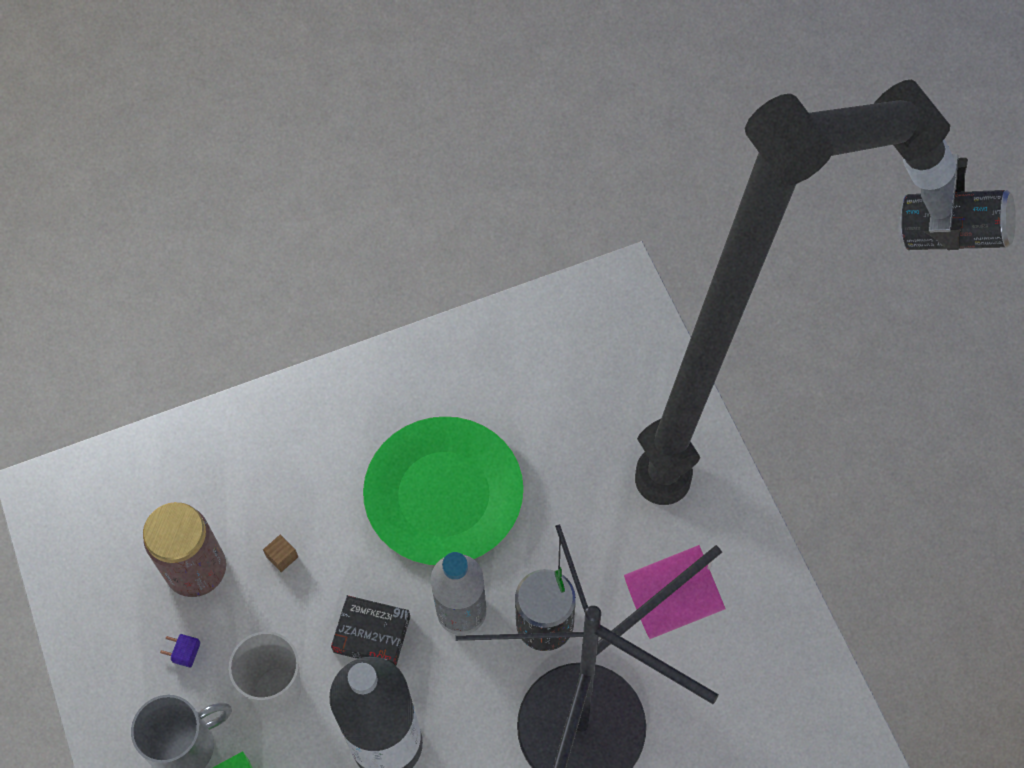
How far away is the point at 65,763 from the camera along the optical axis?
9.026 ft

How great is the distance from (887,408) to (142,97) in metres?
1.683

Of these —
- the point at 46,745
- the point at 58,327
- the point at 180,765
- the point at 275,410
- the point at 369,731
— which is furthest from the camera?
the point at 58,327

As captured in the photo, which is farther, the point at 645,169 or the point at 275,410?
the point at 645,169

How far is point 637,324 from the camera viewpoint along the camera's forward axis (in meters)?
2.199

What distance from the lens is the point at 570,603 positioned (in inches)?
75.18

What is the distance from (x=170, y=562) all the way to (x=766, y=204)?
871 mm

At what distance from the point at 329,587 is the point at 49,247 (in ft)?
4.819

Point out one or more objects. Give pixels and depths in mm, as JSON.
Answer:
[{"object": "cup", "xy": [266, 671], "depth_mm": 1985}, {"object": "plate", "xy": [443, 489], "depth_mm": 2091}]

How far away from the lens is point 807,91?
334.7cm

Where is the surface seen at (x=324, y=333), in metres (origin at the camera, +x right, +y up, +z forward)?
(-0.370, 0.100, 3.112)

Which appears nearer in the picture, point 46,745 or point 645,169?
point 46,745

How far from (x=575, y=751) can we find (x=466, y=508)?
351 mm

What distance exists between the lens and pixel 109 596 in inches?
80.22

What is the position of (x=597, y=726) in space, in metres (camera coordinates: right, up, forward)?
(0.105, -0.422, 1.941)

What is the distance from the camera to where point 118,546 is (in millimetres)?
2067

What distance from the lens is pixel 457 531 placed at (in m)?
2.065

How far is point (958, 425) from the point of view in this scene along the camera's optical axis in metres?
3.005
